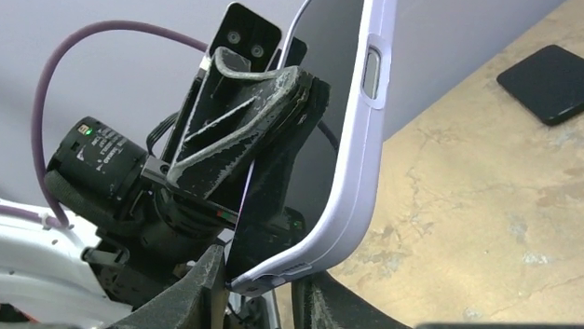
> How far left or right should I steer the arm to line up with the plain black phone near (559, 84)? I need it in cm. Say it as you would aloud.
right by thirty-two centimetres
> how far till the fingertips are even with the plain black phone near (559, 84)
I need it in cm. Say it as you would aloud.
twenty-nine centimetres
